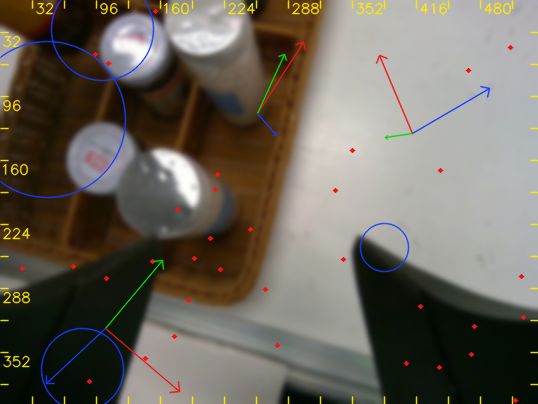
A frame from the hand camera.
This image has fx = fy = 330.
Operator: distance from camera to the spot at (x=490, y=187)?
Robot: 346 mm.
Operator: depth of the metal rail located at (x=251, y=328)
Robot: 355 mm.
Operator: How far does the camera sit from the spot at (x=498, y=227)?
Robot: 343 mm.
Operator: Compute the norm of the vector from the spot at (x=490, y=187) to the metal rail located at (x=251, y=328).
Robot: 296 mm.
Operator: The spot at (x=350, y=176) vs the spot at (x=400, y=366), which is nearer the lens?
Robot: The spot at (x=400, y=366).
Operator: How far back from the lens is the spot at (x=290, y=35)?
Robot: 316 mm.
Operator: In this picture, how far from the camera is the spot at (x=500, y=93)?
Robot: 353 mm.
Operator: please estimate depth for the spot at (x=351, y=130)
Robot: 363 mm.
